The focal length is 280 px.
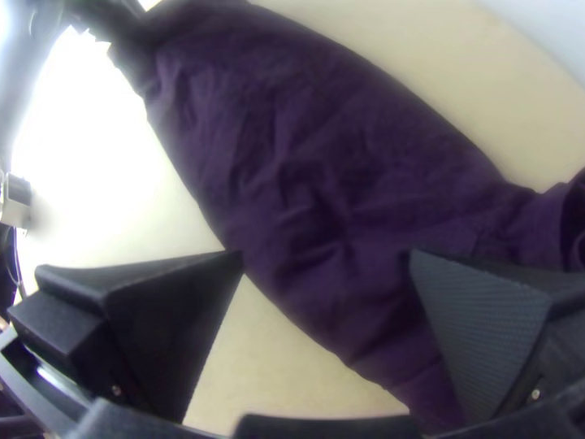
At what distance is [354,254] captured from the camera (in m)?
0.16

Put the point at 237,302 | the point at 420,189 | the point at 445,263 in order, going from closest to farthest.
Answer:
the point at 445,263 < the point at 420,189 < the point at 237,302

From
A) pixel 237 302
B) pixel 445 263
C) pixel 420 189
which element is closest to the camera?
pixel 445 263

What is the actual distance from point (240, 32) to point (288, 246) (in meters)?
0.21

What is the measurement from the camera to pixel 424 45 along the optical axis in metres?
0.20

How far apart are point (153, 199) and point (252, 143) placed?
0.12 m

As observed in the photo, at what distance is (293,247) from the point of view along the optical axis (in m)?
0.17

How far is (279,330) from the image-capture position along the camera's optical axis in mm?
189

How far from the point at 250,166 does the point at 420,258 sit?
0.12 meters

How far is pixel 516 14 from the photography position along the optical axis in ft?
0.61

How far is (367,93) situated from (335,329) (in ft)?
0.54

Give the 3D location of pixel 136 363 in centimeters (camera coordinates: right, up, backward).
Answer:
(-3.8, -3.5, -5.2)

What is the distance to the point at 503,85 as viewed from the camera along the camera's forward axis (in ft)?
0.57

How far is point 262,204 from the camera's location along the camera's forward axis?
0.17m

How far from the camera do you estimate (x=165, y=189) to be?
23.3 centimetres

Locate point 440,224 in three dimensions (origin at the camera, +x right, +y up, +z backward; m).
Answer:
(0.088, -0.005, -0.151)

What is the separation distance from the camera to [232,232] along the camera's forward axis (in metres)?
0.18

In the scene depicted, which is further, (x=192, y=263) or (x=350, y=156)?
(x=350, y=156)

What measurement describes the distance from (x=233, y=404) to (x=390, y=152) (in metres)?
0.23

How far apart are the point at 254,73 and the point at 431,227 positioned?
0.585ft

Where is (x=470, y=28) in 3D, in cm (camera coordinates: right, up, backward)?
(17.6, 19.0, -18.8)

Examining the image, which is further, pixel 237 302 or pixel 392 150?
pixel 237 302
